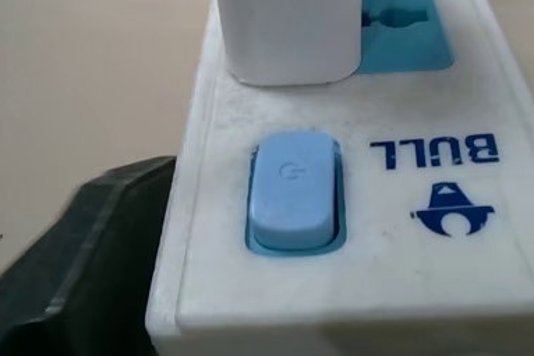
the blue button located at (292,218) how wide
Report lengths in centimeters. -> 1.1 cm.
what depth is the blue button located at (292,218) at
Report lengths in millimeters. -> 67 mm.
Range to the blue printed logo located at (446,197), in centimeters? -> 7.2 cm.
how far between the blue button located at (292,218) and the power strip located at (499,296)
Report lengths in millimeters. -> 26 mm.
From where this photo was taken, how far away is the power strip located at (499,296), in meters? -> 0.063 m.
